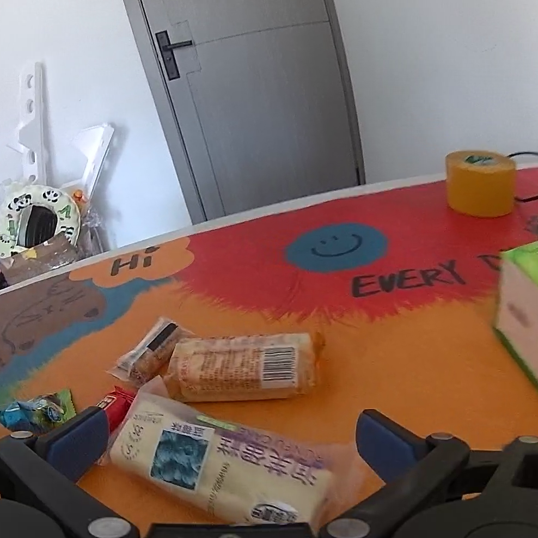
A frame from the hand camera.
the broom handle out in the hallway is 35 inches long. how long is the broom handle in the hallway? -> 35 inches
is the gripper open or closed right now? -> it's open
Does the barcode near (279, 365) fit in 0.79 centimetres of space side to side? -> no
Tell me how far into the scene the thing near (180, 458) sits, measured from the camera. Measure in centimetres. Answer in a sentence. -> The distance between the camera and the thing near (180, 458) comes out to 18.0 centimetres.
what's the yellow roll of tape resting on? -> the painted table
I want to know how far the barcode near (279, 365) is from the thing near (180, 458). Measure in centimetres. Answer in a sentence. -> The thing near (180, 458) lies at a distance from the barcode near (279, 365) of about 7.6 centimetres.
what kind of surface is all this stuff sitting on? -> it's a table painted in bright colours, with doodles and lettering on it.
